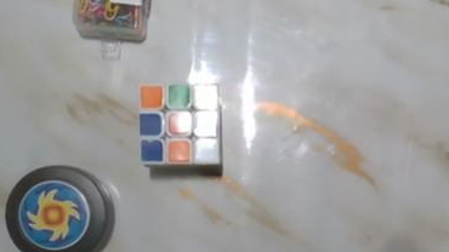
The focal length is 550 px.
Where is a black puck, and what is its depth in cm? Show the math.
Position in the image: (61, 204)
Opposite edges: (6, 215), (113, 215)
Apparent size = 113 − 6 = 107 px
Real size ≈ 7.5 cm
Distance from the camera = focal length × real size / apparent size = 550 × 7.5 / 107 = 38.6 cm
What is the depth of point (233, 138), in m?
0.425
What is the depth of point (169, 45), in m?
0.424
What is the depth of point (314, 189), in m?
0.425
